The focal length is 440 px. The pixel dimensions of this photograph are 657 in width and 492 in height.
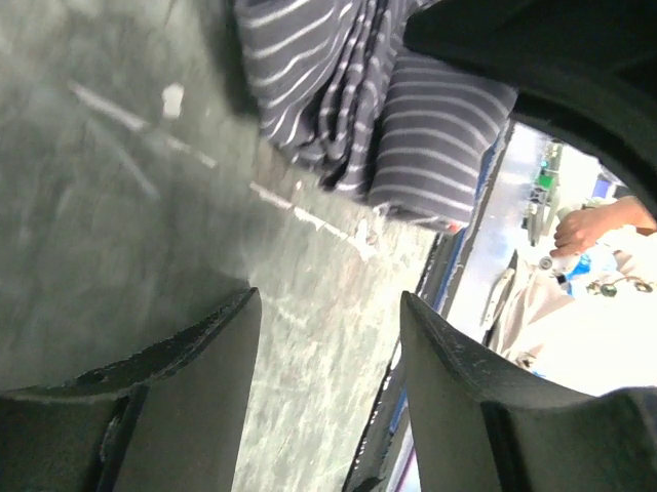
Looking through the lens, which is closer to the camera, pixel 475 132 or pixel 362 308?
pixel 475 132

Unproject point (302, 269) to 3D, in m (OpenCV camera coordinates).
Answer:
(-0.010, 0.009, 0.178)

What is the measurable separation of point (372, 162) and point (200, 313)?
7.6cm

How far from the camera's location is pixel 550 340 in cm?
108.5

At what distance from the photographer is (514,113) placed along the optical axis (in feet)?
0.535

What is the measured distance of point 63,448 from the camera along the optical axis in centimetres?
5.2

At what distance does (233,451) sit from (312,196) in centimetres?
9.1

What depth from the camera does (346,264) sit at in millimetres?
213

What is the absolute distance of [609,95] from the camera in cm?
11.4

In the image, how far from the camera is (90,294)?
10.1cm

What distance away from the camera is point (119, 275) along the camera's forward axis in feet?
0.348

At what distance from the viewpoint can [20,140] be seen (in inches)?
3.15

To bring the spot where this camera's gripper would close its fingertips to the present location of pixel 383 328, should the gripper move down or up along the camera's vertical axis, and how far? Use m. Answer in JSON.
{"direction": "down", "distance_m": 0.036}

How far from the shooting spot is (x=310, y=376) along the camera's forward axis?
216 millimetres

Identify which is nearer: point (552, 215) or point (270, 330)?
point (270, 330)

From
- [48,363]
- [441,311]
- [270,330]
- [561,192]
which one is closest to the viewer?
[48,363]

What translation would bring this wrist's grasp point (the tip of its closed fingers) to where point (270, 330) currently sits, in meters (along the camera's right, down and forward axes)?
(-0.023, 0.014, 0.022)

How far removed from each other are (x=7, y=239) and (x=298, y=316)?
0.117m

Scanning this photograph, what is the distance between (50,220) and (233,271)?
0.060 metres

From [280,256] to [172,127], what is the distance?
6.7 centimetres

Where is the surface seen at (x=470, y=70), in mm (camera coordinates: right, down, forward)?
(49, -61, 150)

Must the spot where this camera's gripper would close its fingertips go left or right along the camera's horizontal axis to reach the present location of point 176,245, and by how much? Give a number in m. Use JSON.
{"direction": "left", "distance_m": 0.041}

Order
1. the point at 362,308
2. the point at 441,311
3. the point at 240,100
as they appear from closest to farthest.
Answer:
1. the point at 240,100
2. the point at 362,308
3. the point at 441,311

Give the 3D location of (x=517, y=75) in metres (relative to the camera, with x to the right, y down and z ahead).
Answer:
(0.060, -0.054, 0.138)

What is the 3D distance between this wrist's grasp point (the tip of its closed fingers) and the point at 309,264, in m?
0.035

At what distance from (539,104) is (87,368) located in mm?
163

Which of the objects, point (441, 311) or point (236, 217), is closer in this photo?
point (236, 217)
